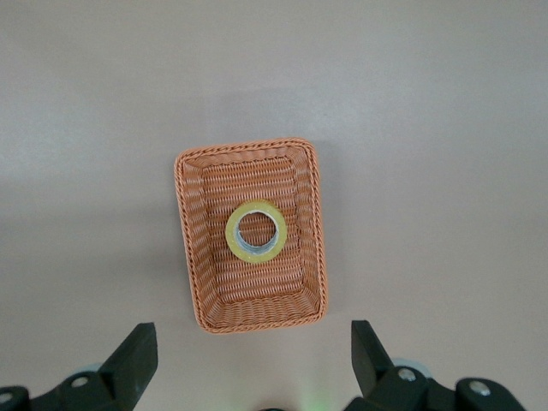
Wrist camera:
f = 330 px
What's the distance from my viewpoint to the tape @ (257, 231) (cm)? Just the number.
64.5
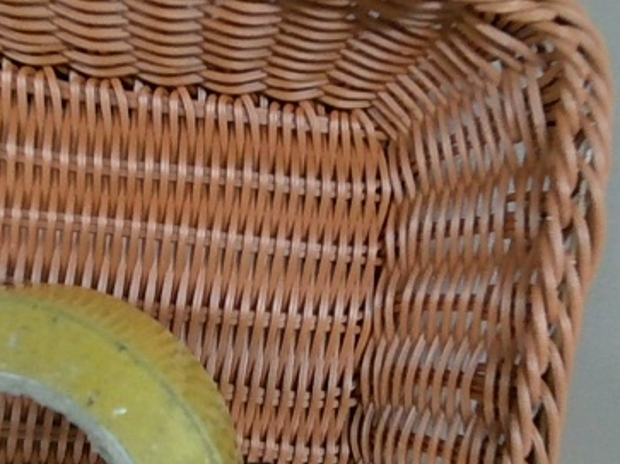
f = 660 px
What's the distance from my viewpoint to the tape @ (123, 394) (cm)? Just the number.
11.4
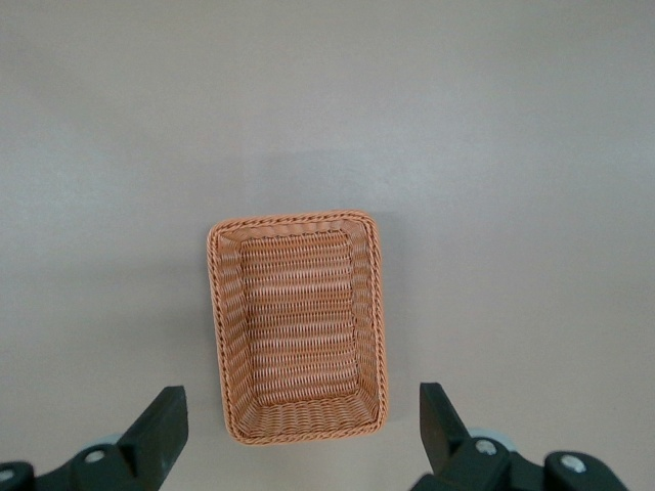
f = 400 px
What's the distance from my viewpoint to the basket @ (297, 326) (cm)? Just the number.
63.7
